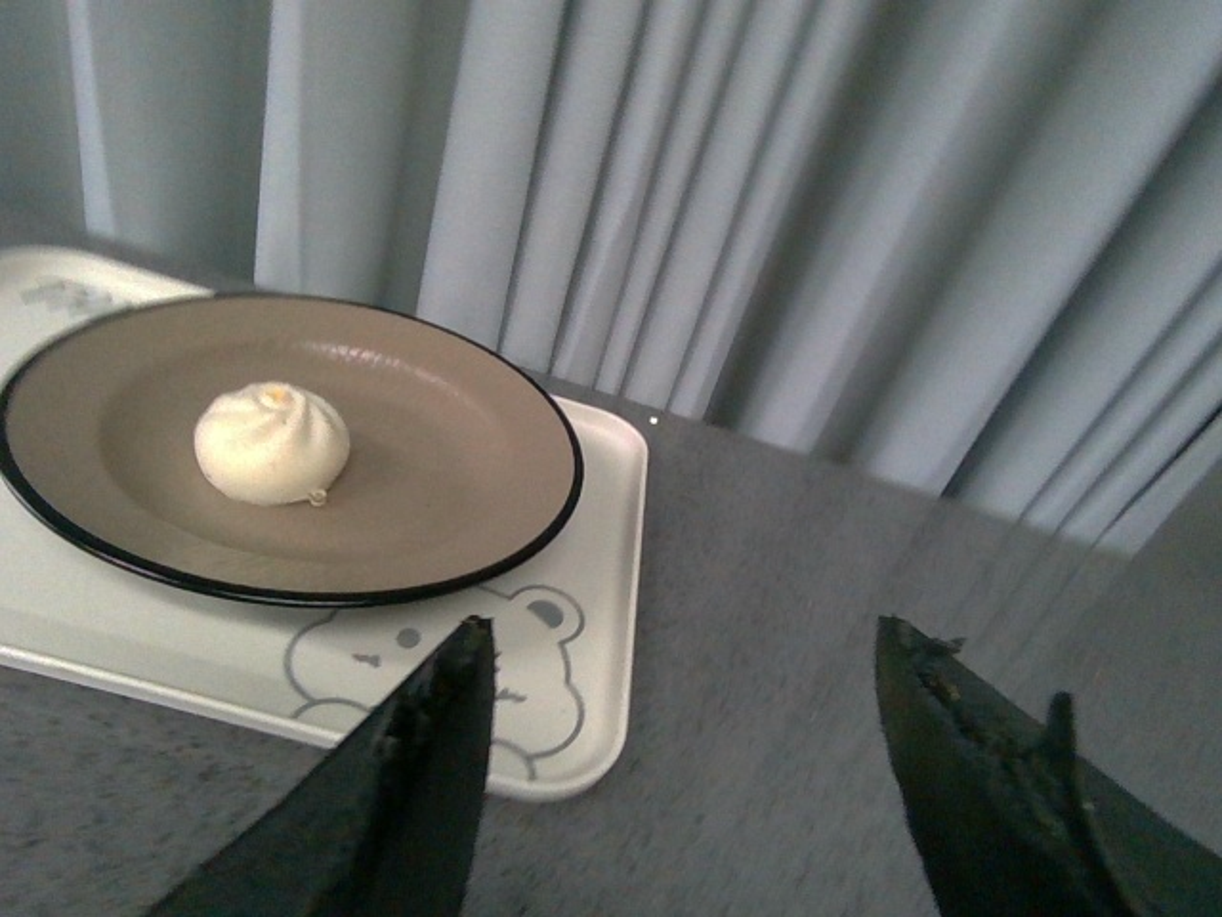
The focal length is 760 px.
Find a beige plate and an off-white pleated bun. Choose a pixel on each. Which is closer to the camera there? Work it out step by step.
Beige plate: pixel (440, 476), depth ≈ 36.8 cm
Off-white pleated bun: pixel (272, 440), depth ≈ 29.5 cm
Compare the depths: 29.5 < 36.8
Answer: off-white pleated bun
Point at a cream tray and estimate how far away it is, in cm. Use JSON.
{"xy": [592, 574], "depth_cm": 36.5}
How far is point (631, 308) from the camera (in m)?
0.488
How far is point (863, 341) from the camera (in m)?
0.501
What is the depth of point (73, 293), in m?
0.453
